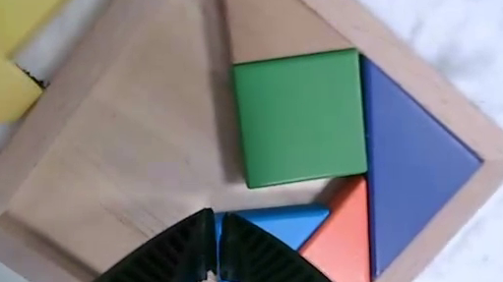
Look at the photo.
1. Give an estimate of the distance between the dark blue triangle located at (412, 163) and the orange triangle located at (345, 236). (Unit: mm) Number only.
28
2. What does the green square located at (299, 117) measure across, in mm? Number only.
35
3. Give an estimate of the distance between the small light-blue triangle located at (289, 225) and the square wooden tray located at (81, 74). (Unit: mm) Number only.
73
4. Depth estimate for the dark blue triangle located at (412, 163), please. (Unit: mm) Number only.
127
